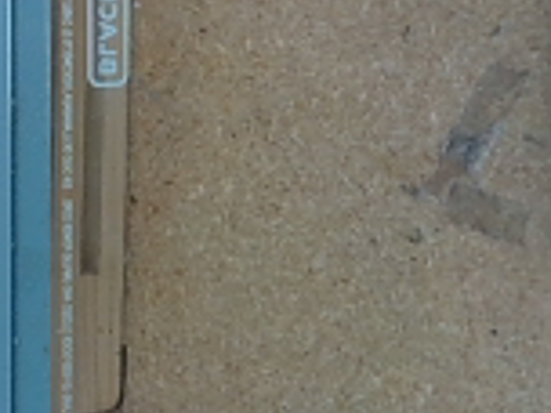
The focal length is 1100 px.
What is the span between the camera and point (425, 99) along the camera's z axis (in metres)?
0.315

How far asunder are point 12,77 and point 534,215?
0.143 m

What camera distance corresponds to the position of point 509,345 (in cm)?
30.3

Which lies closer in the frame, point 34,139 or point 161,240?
point 34,139

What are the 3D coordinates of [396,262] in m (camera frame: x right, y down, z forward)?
(0.035, 0.016, 0.317)

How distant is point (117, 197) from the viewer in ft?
1.146

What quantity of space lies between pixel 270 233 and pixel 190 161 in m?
0.036

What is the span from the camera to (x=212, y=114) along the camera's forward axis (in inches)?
13.53

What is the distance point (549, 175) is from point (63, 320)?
0.134 metres

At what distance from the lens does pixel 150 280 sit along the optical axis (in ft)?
1.153

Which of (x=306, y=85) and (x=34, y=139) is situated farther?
(x=306, y=85)

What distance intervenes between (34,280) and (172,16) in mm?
105

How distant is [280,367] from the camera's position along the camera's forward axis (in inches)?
13.04

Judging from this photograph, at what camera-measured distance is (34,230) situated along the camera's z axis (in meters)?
0.289

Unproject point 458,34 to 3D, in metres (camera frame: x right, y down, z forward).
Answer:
(0.050, -0.047, 0.312)

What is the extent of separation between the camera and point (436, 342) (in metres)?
0.312

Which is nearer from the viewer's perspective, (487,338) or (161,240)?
(487,338)

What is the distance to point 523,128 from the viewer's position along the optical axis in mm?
304

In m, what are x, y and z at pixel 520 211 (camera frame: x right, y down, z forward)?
(0.066, 0.002, 0.303)

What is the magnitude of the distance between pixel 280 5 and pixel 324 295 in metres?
0.087
